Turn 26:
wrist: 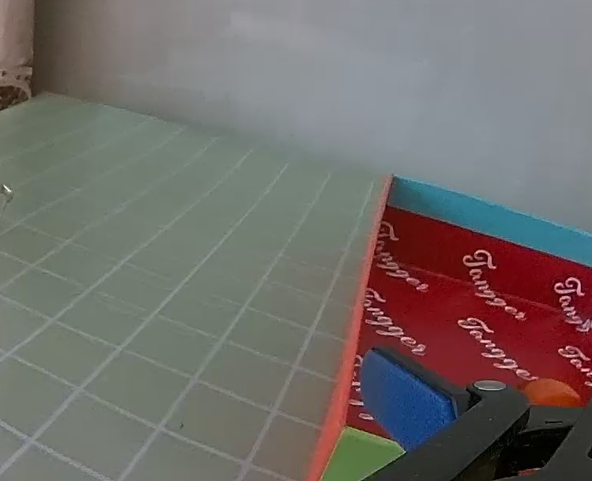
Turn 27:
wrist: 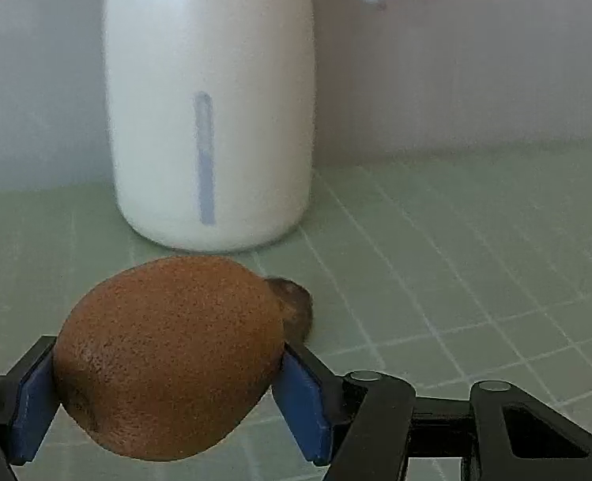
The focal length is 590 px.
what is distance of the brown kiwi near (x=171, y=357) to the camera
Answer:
11.2 centimetres
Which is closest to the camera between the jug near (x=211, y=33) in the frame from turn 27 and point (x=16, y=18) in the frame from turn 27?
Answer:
the jug near (x=211, y=33) in the frame from turn 27
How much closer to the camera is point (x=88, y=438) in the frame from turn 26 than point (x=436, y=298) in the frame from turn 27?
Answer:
12.4 centimetres
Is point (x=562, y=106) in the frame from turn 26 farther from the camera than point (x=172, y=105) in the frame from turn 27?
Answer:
yes
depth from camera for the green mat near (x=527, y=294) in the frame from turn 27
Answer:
33.1 centimetres
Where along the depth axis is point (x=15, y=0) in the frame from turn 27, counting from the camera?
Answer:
35.5 centimetres
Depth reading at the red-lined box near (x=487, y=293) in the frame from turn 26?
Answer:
37.6 centimetres
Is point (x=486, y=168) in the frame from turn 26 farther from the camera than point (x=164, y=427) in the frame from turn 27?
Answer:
yes
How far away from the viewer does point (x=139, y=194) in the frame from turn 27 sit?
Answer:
34.2 centimetres
